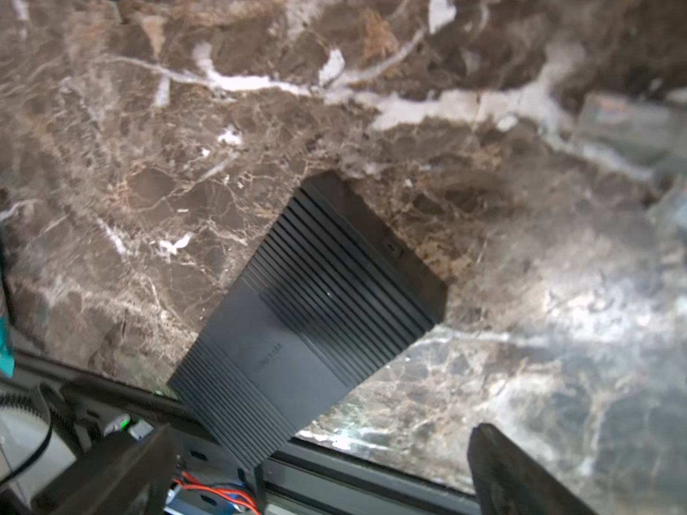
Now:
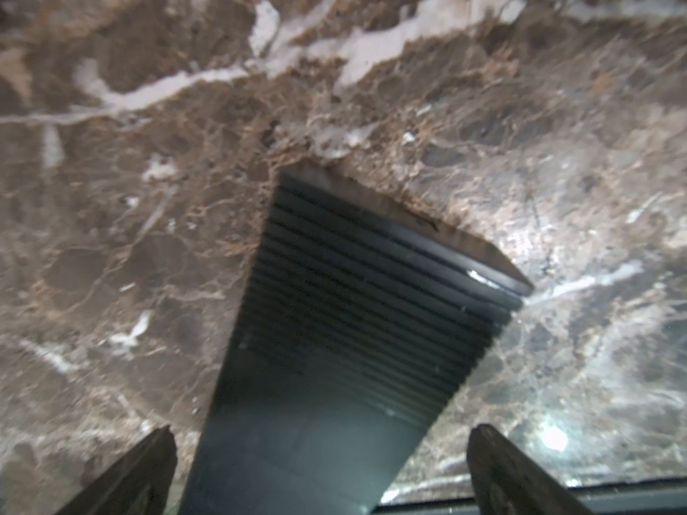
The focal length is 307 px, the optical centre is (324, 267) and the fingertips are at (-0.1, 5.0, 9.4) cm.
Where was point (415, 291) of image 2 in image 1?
[367, 292]
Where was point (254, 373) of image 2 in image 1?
[249, 305]
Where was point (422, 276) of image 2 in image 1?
[375, 284]
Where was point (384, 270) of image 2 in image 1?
[351, 270]
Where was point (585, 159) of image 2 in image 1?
[529, 247]
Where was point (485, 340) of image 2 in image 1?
[403, 342]
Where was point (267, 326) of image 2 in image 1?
[265, 277]
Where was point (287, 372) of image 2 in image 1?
[271, 312]
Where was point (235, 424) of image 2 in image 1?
[225, 334]
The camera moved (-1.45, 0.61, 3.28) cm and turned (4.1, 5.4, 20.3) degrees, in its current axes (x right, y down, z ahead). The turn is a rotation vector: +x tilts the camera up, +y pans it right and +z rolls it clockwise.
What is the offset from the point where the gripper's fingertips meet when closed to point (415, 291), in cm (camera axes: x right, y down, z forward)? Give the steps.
Match in image 1: (367, 292)
Lens distortion: small
Corrected for the turn = (367, 292) rotated by (-4.1, -5.4, -20.3) degrees = (348, 302)
Disparity in x = 348 - 415 = -67 px
Pixels from centre = 348 - 324 = 24 px
Depth = (focal length × move right - pixels from centre × move ahead) / disparity = (307 × (-1.45) - 24 × 3.28) / (-67) = (-445.15 - 78.72) / (-67) = -523.87 / (-67) = 7.8 cm
Right of the camera = (x - centre x) × depth / focal length = (415 - 324) × 7.8 / 307 = 2.3 cm
Down from the camera = (y - centre y) × depth / focal length = (291 - 267) × 7.8 / 307 = 0.6 cm
Offset = (right, down, depth) - fingertips = (2.3, 0.6, 7.8) - (-0.1, 5.0, 9.4) = (2.4, -4.4, -1.6) cm
Between the fingers? no
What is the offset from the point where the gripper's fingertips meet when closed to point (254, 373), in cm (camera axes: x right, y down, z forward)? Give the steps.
Match in image 1: (249, 305)
Lens distortion: small, but non-square pixels can throw off triangulation
Depth ≈ 9.9 cm
Right of the camera ≈ -2.2 cm
Down from the camera ≈ 3.2 cm
Offset = (right, down, depth) - fingertips = (-2.2, 3.2, 9.9) - (-0.1, 5.0, 9.4) = (-2.1, -1.8, 0.5) cm
Between the fingers? maybe
